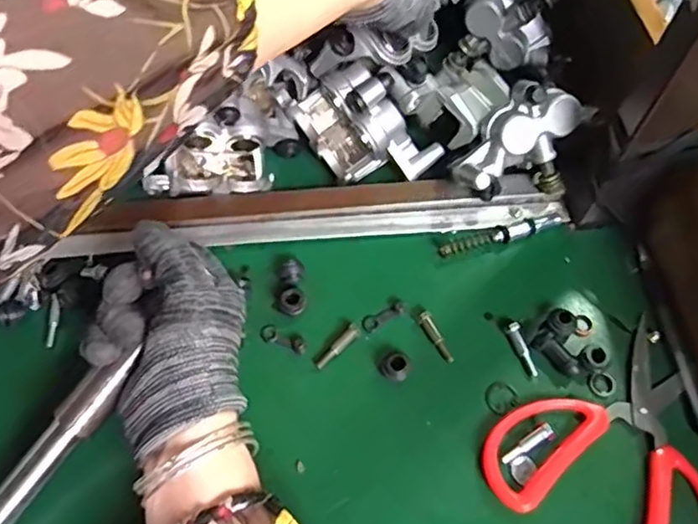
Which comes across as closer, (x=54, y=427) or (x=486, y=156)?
(x=54, y=427)

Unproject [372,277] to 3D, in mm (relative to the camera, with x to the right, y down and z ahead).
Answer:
(15, 10, 420)

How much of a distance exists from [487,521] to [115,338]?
0.732 ft

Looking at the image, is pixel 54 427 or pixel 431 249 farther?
pixel 431 249

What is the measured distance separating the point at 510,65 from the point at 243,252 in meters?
0.25

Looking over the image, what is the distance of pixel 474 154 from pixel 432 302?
106 mm

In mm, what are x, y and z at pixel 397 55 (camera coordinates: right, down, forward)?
(34, -144, 440)

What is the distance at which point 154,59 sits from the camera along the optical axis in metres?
0.21

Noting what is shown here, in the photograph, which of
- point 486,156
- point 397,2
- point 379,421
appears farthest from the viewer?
point 486,156

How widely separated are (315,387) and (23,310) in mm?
190

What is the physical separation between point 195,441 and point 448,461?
0.15 m

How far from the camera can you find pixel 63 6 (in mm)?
193

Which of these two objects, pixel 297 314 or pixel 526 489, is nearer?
pixel 526 489

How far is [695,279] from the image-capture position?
15.21 inches

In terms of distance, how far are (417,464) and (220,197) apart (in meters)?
0.22

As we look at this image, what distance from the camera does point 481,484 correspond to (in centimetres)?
35.4

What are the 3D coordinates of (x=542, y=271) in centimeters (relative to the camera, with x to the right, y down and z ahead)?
(13.2, 0.7, 42.6)

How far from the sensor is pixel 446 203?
44.4 cm

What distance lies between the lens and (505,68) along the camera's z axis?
0.49 m

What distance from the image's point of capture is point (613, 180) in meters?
0.39

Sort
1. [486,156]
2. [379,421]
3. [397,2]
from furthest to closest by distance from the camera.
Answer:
1. [486,156]
2. [379,421]
3. [397,2]

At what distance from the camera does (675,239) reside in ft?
1.30

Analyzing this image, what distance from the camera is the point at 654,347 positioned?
39.8 cm
